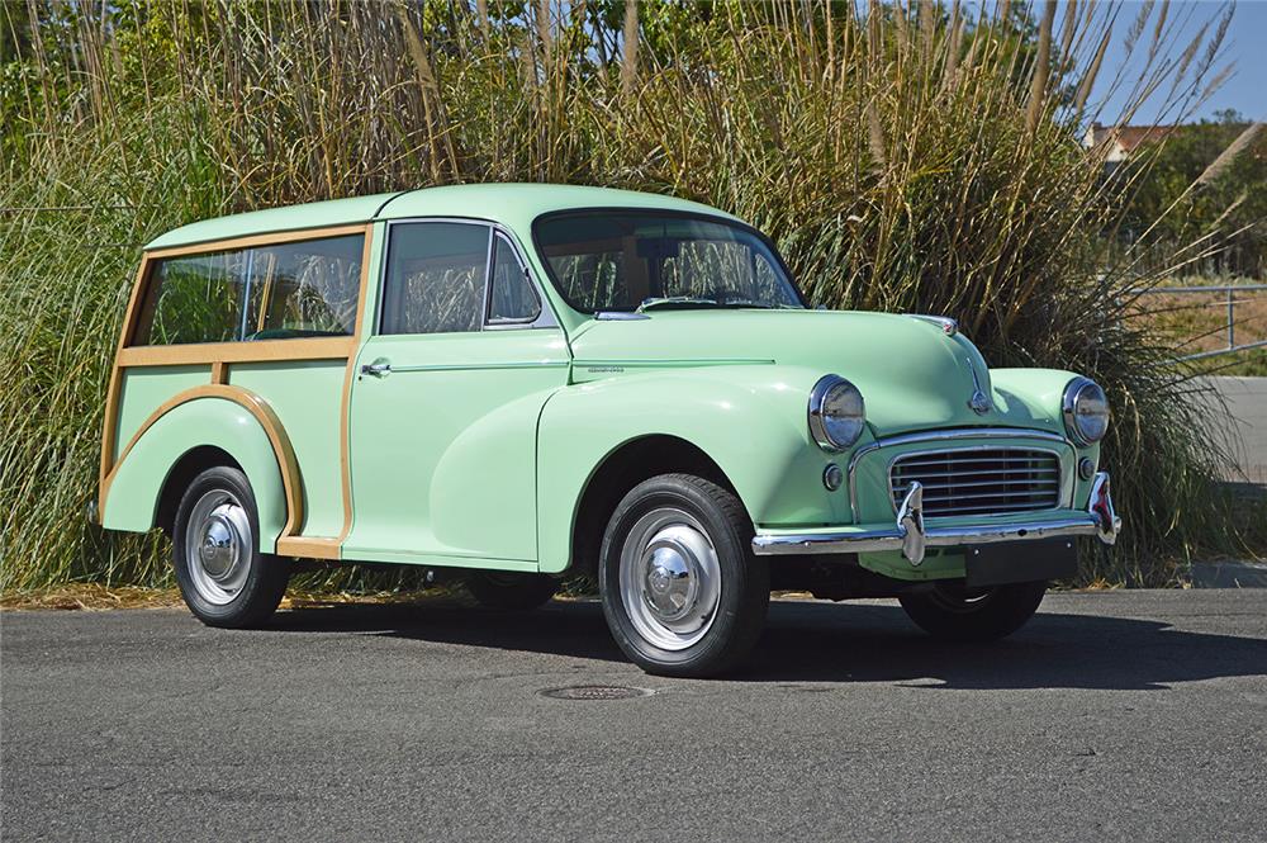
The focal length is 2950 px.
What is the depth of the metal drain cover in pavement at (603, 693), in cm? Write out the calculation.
Endpoints: (539, 692), (654, 692)
Real size ≈ 38.8 cm
Apparent size = 654 - 539 = 115 px
Distance from the camera = focal length * real size / apparent size = 2950 * 38.8 / 115 = 995.3 cm
